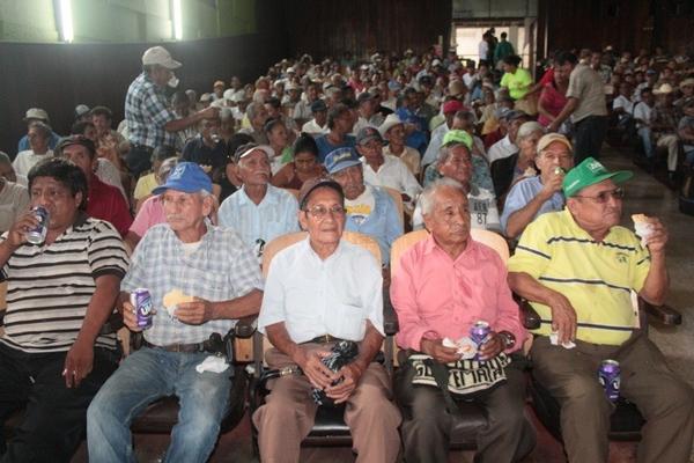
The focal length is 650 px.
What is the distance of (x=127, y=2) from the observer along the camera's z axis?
8867 mm

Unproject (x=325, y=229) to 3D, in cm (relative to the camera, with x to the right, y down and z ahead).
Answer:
(-8, -1, 251)

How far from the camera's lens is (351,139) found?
221 inches

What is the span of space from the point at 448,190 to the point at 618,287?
76 centimetres

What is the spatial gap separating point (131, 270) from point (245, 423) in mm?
982

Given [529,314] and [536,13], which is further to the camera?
[536,13]

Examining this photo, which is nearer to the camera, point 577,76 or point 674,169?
point 577,76

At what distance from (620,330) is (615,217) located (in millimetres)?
439

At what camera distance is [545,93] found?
22.6 ft

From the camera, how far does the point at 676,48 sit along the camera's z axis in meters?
17.7

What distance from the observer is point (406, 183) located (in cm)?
471

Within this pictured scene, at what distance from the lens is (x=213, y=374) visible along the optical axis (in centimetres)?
245

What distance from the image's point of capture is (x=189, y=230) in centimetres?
265

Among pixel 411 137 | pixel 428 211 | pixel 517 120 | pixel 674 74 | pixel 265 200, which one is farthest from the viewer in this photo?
pixel 674 74

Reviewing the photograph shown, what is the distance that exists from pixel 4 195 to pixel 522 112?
4.07 m

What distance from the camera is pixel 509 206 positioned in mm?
3602

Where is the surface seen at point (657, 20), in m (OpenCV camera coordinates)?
(8.84, -6.01, 18.59)

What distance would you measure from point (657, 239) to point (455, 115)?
3.84 meters

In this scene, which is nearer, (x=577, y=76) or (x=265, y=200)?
(x=265, y=200)

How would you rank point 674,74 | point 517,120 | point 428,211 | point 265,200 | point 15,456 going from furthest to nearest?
point 674,74 > point 517,120 > point 265,200 > point 428,211 > point 15,456

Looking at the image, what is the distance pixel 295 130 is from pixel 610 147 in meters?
6.32

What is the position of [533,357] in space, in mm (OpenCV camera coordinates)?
(734, 493, 2566)

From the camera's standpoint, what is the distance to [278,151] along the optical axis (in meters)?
5.64
